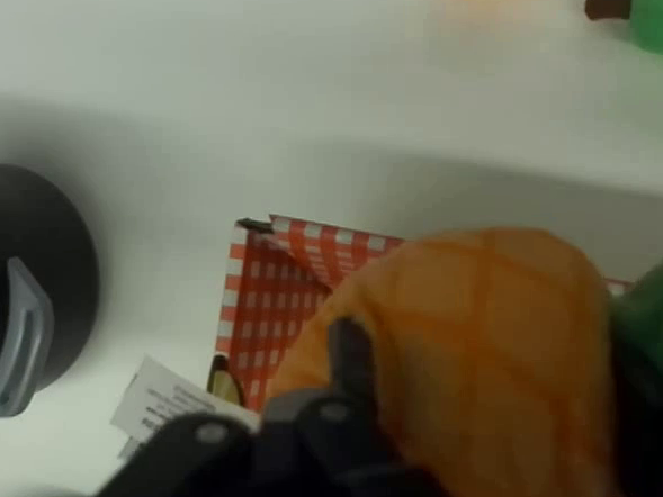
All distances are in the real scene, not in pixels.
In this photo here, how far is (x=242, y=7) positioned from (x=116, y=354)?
172 millimetres

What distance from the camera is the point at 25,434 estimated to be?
398 mm

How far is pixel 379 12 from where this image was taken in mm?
366

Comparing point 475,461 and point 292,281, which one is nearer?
point 475,461

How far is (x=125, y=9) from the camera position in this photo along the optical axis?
1.266ft

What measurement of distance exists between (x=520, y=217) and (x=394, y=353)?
0.717 ft

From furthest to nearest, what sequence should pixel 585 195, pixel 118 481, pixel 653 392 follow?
pixel 585 195 → pixel 653 392 → pixel 118 481

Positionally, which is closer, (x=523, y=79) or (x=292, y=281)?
(x=292, y=281)

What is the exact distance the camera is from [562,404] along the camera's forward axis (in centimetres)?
14.3

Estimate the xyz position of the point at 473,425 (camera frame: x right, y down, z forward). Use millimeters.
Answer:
(24, 31, 142)

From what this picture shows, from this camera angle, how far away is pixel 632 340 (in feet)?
0.51

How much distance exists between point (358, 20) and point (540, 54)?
80 millimetres

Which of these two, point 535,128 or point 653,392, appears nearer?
point 653,392

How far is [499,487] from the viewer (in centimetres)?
13.8

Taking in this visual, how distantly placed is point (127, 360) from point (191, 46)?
150mm

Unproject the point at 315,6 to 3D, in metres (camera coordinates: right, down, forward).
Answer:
(-0.007, -0.108, 0.371)

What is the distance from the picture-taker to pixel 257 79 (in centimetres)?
37.6

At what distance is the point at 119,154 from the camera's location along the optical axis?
0.39 meters

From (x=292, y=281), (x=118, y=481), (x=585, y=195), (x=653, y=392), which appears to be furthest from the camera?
(x=585, y=195)

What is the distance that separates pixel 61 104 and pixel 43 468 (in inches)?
6.93

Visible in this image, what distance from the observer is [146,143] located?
0.39 meters

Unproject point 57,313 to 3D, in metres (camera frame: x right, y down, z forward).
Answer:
(-0.110, 0.026, 0.329)

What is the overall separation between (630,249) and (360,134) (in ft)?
0.41
